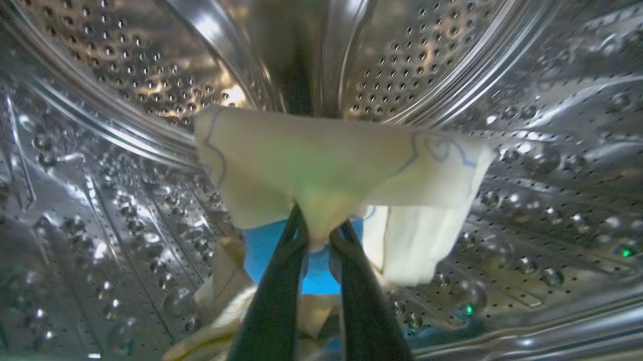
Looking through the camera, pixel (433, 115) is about 260 mm away.
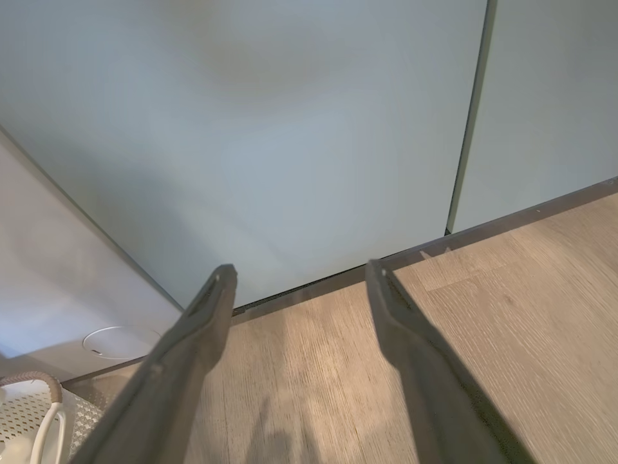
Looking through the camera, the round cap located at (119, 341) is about 478 mm away.
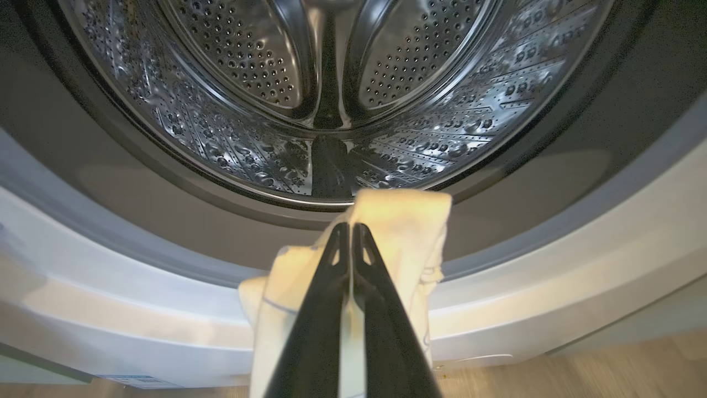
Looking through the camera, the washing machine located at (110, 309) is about 186 mm away.
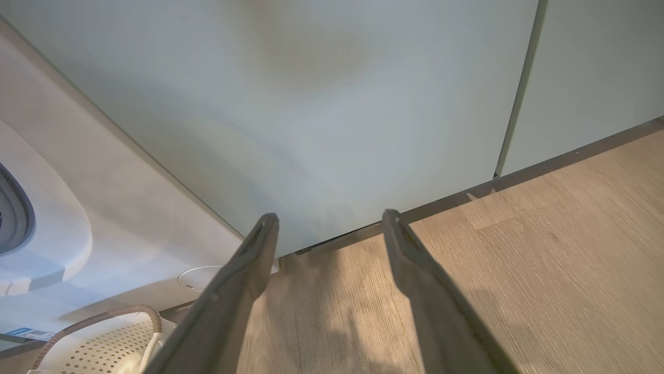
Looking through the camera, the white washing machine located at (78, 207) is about 286 mm away.
